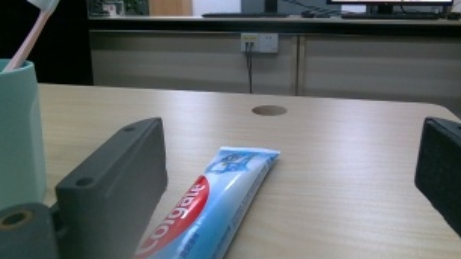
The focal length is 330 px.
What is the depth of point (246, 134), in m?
0.37
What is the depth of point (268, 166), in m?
0.28
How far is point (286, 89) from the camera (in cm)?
156.3
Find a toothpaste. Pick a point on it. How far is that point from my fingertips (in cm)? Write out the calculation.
Where the fingertips would meet: pixel (289, 133), depth ≈ 11.2 cm
Toothpaste: pixel (208, 205), depth ≈ 18.5 cm
Ahead = object depth - fingertip depth = 18.5 - 11.2 = 7.3 cm
Right of the fingertips ≈ -4.0 cm
Down from the fingertips ≈ 4.5 cm
Total distance = √(ahead² + right² + down²) = √(7.3² + (-4.0)² + 4.5²) = 9.5 cm
